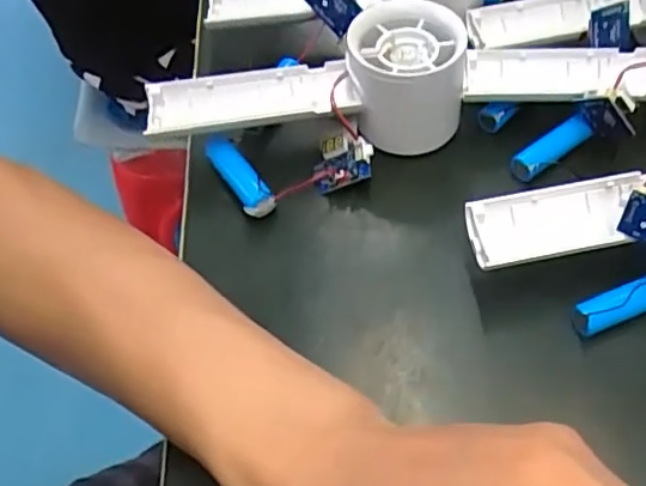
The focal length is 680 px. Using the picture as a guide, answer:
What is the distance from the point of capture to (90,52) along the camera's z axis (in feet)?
2.42

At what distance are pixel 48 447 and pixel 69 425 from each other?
0.02 m

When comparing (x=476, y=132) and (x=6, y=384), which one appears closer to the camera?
(x=476, y=132)

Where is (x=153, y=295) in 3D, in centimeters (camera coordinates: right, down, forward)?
(-6.0, 1.9, 25.8)

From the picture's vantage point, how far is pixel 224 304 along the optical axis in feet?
0.86

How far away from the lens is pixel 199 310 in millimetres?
254

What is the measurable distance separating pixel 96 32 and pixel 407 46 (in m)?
0.47

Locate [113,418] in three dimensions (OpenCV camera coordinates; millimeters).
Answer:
(-150, 128, 520)

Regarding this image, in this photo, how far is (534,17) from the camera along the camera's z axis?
0.38 m

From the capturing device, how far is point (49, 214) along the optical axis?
0.29 meters

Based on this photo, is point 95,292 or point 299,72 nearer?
point 95,292

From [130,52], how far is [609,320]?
575 mm

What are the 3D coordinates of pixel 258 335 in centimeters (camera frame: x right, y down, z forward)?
(-2.2, 3.3, 24.7)

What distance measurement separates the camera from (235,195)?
34.7 cm

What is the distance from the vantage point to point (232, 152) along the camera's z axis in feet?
1.16

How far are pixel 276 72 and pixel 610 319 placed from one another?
0.20m

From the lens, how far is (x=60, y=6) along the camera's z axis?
711 mm

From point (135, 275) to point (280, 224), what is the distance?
96 millimetres

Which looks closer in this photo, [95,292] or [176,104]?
[95,292]

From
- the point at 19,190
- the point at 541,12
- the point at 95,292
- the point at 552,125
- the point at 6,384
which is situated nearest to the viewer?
the point at 95,292

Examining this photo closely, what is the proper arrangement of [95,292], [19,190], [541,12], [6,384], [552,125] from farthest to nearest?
[6,384], [541,12], [552,125], [19,190], [95,292]

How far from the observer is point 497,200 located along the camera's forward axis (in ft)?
0.96
